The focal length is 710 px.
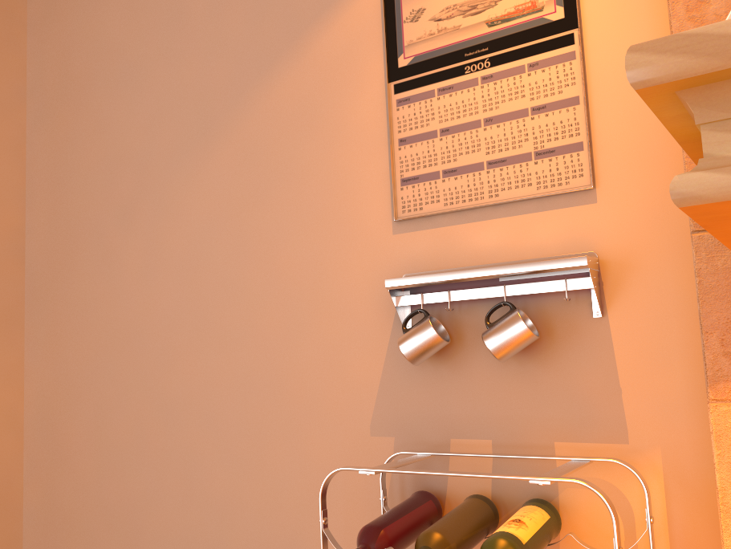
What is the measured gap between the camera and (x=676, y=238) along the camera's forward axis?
119 cm

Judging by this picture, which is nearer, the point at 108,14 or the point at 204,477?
the point at 204,477

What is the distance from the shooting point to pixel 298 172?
5.43ft

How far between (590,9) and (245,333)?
1.03 metres

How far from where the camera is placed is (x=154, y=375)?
6.16ft

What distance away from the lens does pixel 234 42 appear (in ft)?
5.91

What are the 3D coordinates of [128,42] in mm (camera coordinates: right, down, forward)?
(-675, -663, 2037)

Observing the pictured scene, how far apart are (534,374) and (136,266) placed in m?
1.15

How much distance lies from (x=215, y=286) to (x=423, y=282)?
0.63 meters

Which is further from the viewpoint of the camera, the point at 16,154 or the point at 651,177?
the point at 16,154

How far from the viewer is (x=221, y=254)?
1775 mm

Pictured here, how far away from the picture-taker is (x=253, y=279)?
1.71 meters

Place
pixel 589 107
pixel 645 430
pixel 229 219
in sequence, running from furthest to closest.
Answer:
pixel 229 219
pixel 589 107
pixel 645 430

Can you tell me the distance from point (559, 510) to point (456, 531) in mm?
215

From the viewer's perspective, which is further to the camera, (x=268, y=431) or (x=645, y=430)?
(x=268, y=431)

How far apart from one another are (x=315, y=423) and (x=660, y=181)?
866 millimetres

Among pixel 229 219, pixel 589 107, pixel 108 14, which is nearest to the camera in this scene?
pixel 589 107

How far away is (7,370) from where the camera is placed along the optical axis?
216cm

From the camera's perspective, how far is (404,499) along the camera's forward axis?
144cm

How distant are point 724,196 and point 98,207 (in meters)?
1.85

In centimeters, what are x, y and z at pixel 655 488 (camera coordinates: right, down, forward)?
(48, 36, 118)

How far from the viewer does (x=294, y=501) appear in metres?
1.60

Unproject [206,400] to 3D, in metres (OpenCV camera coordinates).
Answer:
(-0.39, 0.31, 1.77)
